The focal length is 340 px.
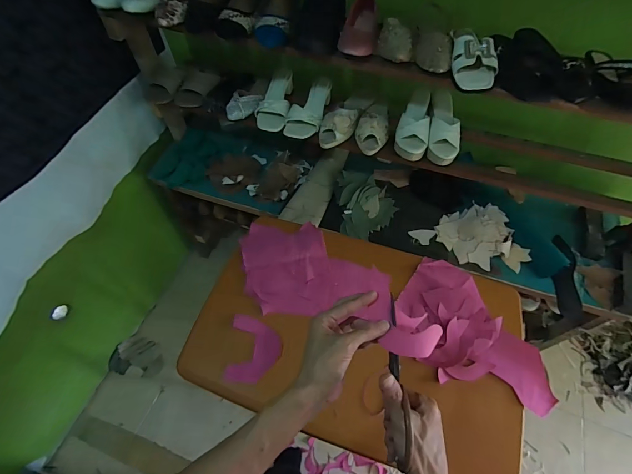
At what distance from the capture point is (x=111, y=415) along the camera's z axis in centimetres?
132.3

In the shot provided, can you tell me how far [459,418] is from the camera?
27.49 inches

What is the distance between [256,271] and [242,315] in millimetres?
115

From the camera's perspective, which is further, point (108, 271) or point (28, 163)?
point (108, 271)

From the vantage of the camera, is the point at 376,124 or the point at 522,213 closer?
the point at 376,124

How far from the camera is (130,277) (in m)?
1.326

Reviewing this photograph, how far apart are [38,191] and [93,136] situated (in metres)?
0.214

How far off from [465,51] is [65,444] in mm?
1805

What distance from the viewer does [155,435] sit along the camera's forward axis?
132.3 cm

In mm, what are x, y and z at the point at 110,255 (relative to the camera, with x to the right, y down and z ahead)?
(-731, 64, 1201)

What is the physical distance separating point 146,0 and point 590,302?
135.6cm

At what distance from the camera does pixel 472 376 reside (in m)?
0.736

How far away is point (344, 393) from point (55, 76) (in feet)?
3.307

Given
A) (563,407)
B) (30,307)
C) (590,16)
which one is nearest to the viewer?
(590,16)

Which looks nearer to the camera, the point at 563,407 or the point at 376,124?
the point at 376,124

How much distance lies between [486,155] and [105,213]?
1.312 meters

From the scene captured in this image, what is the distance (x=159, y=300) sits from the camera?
148.9cm

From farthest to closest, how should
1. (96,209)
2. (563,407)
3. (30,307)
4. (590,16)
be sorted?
(563,407)
(96,209)
(30,307)
(590,16)

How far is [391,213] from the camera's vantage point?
3.506ft

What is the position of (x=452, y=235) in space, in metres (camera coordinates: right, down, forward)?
(0.415, -0.004, 1.025)

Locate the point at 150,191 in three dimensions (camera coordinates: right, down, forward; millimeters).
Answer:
(-635, -176, 1300)

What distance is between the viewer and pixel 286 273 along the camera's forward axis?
0.853 metres

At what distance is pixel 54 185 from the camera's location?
37.74 inches
